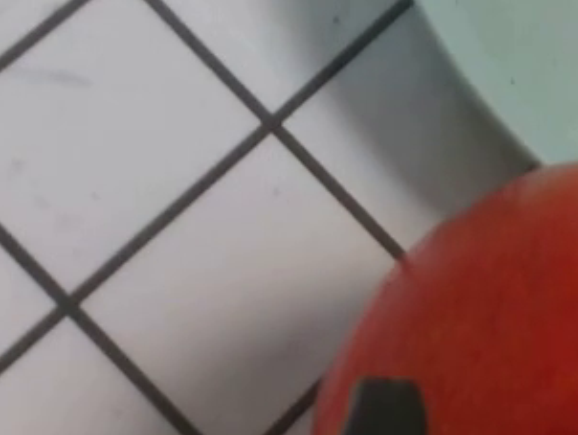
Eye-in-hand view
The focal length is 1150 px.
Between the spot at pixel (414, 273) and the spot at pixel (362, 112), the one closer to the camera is the spot at pixel (414, 273).
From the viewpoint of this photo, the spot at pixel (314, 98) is 21 cm away.
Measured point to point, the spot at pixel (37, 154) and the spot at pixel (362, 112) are 6 cm apart.
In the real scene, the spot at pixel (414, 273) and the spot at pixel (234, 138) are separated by 8 cm, point to point.
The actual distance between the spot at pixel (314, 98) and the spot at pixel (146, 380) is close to 6 cm.
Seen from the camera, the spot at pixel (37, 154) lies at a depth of 20 cm.
